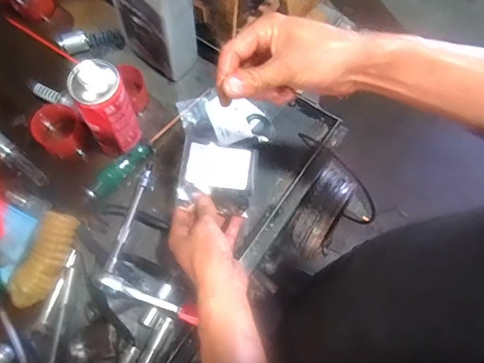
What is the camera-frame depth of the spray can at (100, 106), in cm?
62.9
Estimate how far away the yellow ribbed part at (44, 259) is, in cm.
62.2
